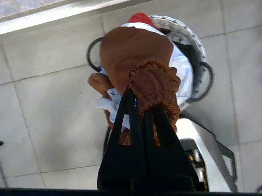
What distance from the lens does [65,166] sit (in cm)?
114.0

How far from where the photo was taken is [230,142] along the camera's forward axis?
3.413 ft

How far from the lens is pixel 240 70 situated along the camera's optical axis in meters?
0.959

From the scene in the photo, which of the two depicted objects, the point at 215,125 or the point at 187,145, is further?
the point at 215,125

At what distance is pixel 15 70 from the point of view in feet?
3.406

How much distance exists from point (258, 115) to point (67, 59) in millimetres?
1114

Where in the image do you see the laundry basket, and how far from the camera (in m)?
(193, 40), 0.623 m

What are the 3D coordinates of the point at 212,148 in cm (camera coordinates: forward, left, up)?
(77.7, -34.7, -21.6)

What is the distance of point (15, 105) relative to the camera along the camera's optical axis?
1082 mm

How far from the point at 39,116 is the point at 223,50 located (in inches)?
44.46

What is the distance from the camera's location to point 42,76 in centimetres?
104.0

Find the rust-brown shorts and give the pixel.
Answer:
(139, 59)

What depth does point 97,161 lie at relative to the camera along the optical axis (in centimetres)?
111.5

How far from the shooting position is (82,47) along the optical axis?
99.4 centimetres

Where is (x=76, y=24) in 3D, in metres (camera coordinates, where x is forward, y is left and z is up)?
(0.970, 0.309, 0.407)

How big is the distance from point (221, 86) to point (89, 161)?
2.956ft

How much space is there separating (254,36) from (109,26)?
0.741 m

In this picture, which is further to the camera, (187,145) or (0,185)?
(0,185)

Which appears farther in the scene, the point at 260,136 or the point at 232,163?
the point at 260,136
